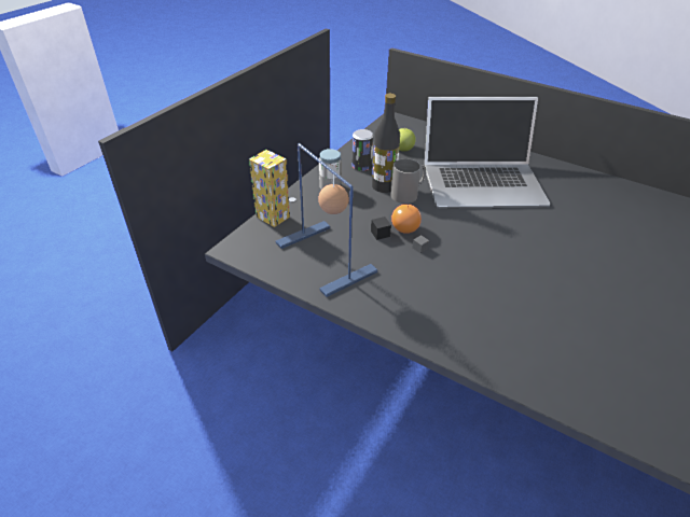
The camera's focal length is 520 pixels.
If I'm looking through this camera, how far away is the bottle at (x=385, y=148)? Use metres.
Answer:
1.53 metres
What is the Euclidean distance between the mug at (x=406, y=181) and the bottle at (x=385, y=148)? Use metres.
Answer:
0.12 metres
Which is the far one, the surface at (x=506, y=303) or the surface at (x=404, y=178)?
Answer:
the surface at (x=404, y=178)
